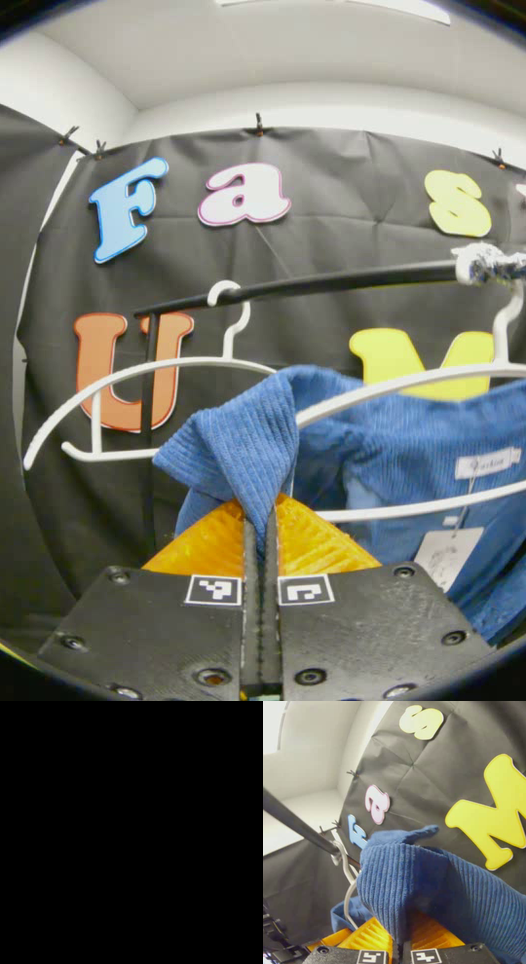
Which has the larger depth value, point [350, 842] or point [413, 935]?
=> point [350, 842]
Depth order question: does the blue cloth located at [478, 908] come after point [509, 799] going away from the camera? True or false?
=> false
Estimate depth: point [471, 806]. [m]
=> 0.485 m
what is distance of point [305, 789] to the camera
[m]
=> 2.001 m
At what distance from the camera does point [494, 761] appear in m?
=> 0.393 m
